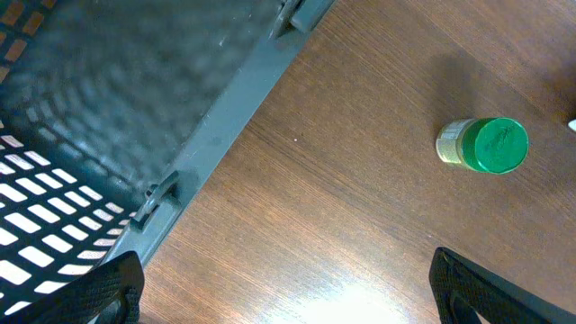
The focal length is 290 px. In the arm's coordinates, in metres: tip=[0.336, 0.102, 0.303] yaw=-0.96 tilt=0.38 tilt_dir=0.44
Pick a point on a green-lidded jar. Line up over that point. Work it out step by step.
Green-lidded jar: at (481, 144)
Where the gripper would land: (272, 169)
Error right in the image ≈ 0.240 m
Error up in the image ≈ 0.037 m
Image right, in the arm's axes = (cos(yaw), sin(yaw)) = (cos(-0.96), sin(-0.96)) = (0.574, -0.819)
Image up, in the arm's axes = (-sin(yaw), cos(yaw)) = (0.819, 0.574)
Move = error right × image right + error up × image up = 0.240 × (0.574, -0.819) + 0.037 × (0.819, 0.574) = (0.168, -0.175) m
New position = tip + move = (0.336, 0.102) + (0.168, -0.175) = (0.504, -0.073) m
Length of the move = √(0.168² + (-0.175)²) = 0.243 m
Lined up to begin with (within 0.02 m)? 0.243 ≥ 0.02, so no
